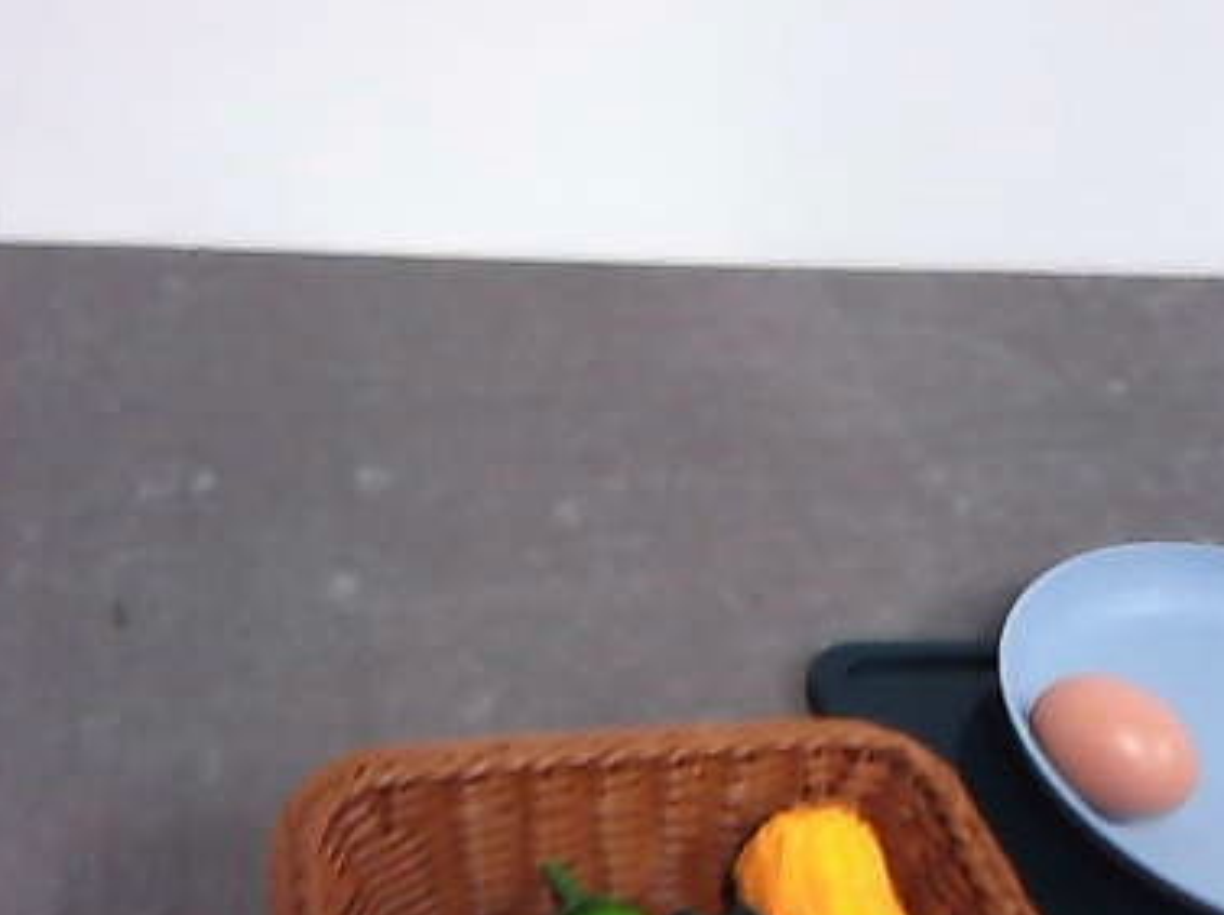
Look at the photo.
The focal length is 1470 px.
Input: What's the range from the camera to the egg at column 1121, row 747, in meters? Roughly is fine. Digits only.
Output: 0.51
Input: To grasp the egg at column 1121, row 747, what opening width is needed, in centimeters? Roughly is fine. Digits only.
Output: 6
